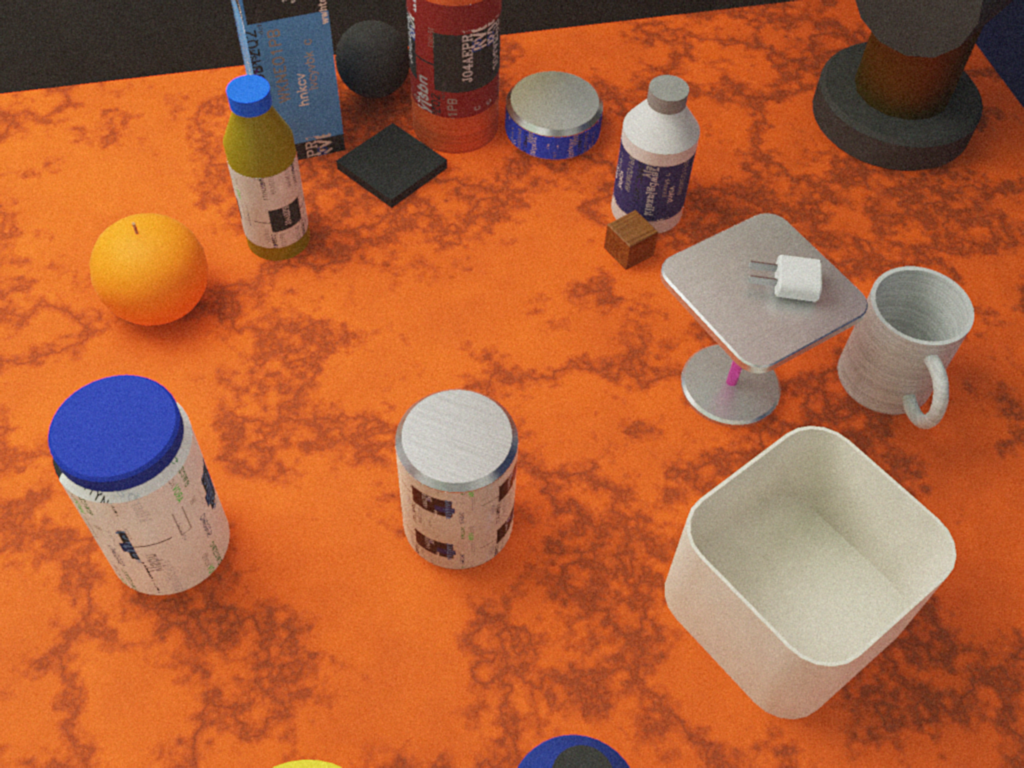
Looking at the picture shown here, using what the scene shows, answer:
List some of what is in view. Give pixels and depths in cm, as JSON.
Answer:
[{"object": "mug", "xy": [899, 359], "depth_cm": 75.4}, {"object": "tile", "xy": [392, 165], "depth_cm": 92.4}]

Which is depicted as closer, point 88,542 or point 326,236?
point 88,542

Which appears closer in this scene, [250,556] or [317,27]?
[250,556]

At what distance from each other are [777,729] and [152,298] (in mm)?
515

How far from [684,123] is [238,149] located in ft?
1.093

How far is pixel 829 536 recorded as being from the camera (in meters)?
0.738

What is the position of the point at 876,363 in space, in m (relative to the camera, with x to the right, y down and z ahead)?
(0.259, -0.015, 0.770)

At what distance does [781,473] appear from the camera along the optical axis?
728 millimetres

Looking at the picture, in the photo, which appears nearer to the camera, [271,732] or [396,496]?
[271,732]

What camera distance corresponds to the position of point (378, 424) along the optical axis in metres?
0.783

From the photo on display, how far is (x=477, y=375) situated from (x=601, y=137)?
0.936 feet

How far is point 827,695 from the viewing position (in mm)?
648

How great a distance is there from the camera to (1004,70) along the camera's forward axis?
102.8 centimetres

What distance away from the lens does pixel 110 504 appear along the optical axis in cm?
59.8

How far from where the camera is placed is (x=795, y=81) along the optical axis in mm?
1022

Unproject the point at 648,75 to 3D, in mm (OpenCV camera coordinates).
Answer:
(128, -290, 1020)

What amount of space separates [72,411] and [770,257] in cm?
45.0

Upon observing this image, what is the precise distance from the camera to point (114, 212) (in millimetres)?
895
